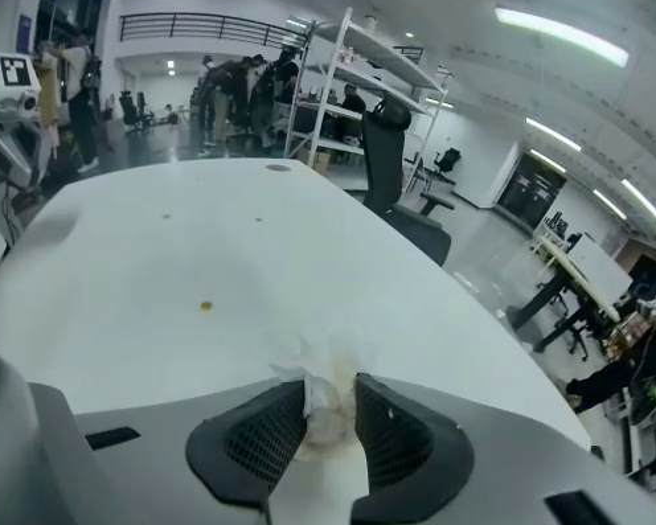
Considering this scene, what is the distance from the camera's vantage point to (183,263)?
0.164 meters

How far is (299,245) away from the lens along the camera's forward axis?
222 millimetres

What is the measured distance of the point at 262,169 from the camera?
415mm

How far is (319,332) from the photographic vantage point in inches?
5.44

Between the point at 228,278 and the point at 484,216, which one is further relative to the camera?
the point at 484,216

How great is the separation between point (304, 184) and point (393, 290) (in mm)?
286

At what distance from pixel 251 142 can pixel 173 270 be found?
346.0cm

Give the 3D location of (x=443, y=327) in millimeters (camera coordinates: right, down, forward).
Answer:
(112, 61, 171)

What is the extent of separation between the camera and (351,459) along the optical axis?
3.42 inches

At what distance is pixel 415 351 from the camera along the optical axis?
14.5cm

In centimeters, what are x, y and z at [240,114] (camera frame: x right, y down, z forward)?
(-136.8, -234.8, 265.5)

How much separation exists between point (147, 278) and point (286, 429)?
0.167 meters

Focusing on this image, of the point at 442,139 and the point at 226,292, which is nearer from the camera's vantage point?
the point at 226,292

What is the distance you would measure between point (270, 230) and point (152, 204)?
7.43 inches

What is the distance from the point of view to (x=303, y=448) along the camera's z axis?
0.087 m

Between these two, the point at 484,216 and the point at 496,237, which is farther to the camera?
the point at 484,216

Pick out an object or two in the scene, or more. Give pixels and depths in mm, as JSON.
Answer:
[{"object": "tissue", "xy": [324, 365], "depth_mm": 111}]

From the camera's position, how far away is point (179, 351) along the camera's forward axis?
0.105 metres
